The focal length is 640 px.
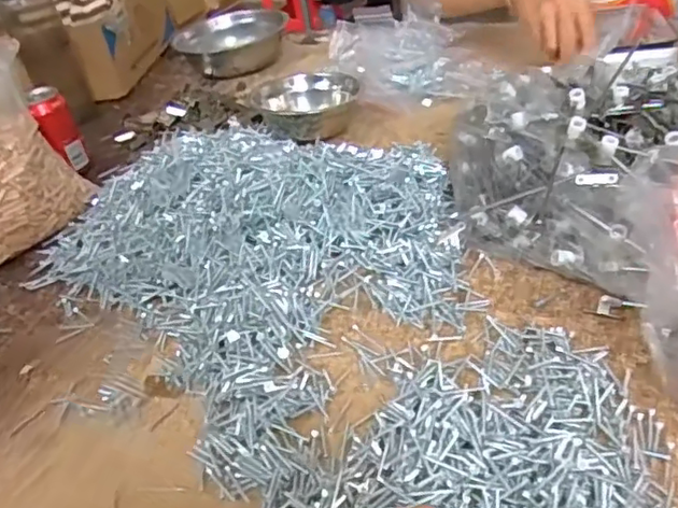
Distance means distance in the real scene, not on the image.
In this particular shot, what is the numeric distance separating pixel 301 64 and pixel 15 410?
0.74m

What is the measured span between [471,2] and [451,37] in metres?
0.13

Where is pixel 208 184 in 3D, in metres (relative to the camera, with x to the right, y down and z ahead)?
(-0.141, -0.075, 0.689)

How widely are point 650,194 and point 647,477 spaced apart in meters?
0.21

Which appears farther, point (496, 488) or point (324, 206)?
point (324, 206)

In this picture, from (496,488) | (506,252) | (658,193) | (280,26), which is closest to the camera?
(496,488)

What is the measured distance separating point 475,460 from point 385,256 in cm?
24.1

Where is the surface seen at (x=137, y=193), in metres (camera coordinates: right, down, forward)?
(-0.227, -0.068, 0.717)

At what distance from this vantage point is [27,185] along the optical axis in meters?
0.73

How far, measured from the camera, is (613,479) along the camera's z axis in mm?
408

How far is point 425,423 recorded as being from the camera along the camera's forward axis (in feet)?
1.47

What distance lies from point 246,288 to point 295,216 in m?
0.10

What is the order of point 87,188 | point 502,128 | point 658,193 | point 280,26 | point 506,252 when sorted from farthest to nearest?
point 280,26
point 87,188
point 502,128
point 506,252
point 658,193

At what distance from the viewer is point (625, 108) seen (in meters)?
0.66

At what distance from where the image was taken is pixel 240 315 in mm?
570

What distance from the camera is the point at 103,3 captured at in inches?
46.20

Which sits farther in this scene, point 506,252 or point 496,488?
point 506,252

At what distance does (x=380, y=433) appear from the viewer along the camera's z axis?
0.45m

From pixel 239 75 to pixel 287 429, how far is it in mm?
798

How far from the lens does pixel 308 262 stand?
0.63m

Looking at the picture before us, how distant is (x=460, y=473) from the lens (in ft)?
1.37

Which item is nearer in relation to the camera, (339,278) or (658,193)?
(658,193)

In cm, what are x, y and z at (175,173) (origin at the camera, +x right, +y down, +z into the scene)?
(-18.2, -9.0, 71.2)
